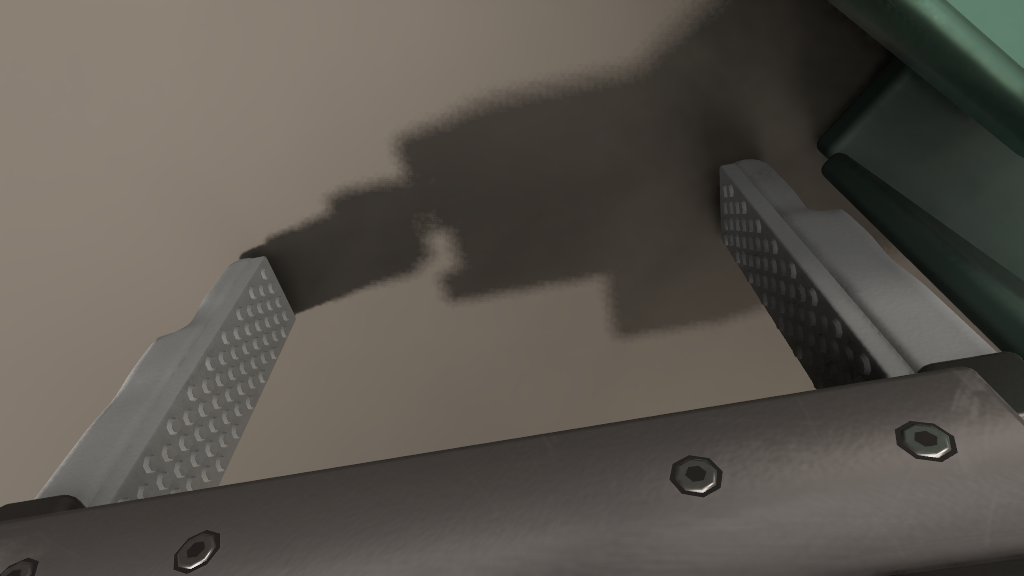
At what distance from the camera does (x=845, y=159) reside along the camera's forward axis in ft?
0.42

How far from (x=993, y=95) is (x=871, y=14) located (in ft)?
0.06

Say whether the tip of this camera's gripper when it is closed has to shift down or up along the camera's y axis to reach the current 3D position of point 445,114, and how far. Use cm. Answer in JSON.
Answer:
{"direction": "up", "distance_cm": 2.8}

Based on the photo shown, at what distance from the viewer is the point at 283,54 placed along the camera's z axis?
0.13m

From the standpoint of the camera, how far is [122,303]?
0.535 feet

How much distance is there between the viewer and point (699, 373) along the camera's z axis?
17.8 cm

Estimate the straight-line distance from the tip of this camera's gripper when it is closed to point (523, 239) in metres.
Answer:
0.008

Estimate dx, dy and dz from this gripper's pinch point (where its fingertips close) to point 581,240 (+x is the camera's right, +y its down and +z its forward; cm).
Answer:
(2.2, -0.2, 0.1)

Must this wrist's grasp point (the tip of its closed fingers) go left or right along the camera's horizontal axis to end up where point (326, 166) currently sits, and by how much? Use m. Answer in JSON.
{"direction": "left", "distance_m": 0.038}

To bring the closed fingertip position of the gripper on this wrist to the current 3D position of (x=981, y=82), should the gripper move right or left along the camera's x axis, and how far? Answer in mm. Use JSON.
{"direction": "right", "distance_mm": 61}

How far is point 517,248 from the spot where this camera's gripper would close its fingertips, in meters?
0.006

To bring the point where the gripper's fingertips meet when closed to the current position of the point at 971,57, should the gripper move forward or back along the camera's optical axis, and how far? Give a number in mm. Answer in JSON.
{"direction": "back", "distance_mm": 83}

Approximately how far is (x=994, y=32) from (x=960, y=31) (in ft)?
0.16

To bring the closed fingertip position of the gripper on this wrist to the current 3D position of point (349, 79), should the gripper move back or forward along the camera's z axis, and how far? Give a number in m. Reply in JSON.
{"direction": "back", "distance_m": 0.022}

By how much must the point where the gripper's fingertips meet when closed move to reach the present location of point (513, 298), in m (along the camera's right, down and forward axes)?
(0.005, 0.013, 0.010)

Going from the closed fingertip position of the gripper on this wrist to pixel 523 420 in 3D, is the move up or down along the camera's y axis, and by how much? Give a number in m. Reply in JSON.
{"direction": "down", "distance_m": 0.051}

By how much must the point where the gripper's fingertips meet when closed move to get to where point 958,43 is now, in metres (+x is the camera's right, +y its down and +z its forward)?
(0.054, -0.017, -0.084)

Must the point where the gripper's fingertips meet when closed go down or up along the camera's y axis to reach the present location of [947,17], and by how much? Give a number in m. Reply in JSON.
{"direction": "up", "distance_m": 0.019}

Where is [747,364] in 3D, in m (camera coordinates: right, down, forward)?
(0.067, 0.022, 0.176)

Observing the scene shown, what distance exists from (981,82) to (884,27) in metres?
0.02
